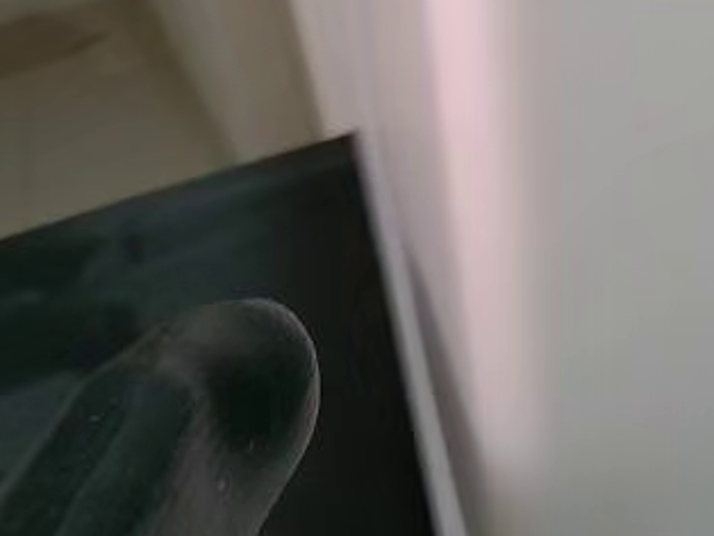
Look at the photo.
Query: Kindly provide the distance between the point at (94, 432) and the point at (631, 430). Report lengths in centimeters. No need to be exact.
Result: 4 cm
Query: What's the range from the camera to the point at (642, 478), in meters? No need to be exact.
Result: 0.07 m
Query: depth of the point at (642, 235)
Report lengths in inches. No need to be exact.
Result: 2 in
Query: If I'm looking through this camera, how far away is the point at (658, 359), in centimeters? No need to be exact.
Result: 6 cm
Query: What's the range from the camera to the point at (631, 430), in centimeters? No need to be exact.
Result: 6 cm
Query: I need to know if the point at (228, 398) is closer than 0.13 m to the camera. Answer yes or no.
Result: yes
